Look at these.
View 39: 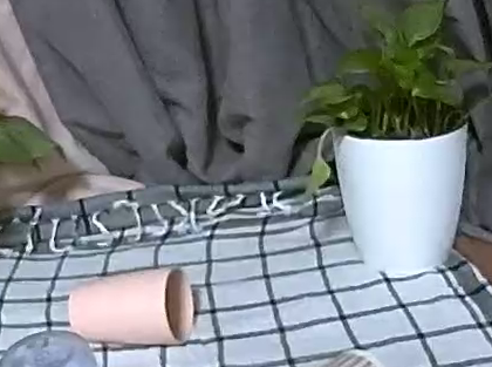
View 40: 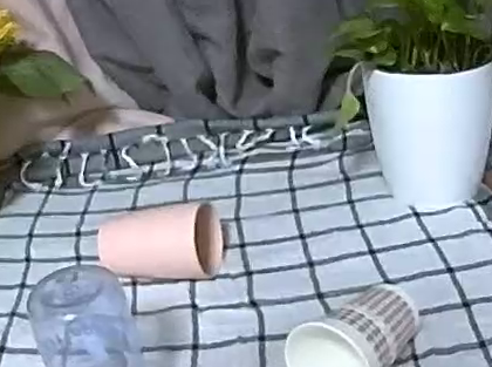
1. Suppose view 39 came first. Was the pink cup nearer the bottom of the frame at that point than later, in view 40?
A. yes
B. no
A.
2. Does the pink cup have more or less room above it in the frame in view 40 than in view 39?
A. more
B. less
B.
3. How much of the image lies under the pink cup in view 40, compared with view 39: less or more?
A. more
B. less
A.
